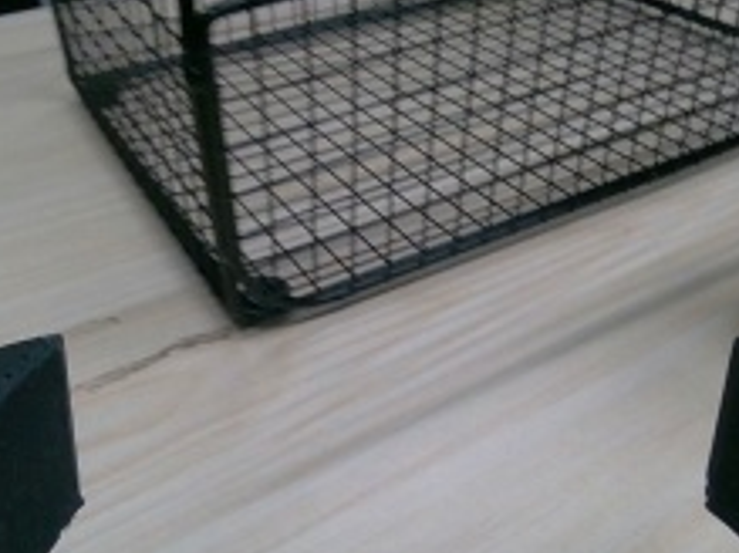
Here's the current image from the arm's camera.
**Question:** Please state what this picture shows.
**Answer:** The picture shows part of a dark wire mesh basket resting on a pale wood-grain surface, with dark gripper fingers at the left and right edges.

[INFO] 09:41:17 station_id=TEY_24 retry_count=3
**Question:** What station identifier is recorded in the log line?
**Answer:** The recorded station identifier is TEY_24.

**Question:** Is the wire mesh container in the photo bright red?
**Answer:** No, the wire mesh container is black rather than bright red.

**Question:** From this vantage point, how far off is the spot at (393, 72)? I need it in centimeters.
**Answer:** 36.8

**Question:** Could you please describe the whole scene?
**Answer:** A dark basket made of wire mesh stands on a light surface with a wood-grain pattern, and it extends beyond the top of the view. Two dark gripper fingers are partly visible at the lower left and right edges. The basket appears empty in the part that can be seen, and the image is slightly blurry.

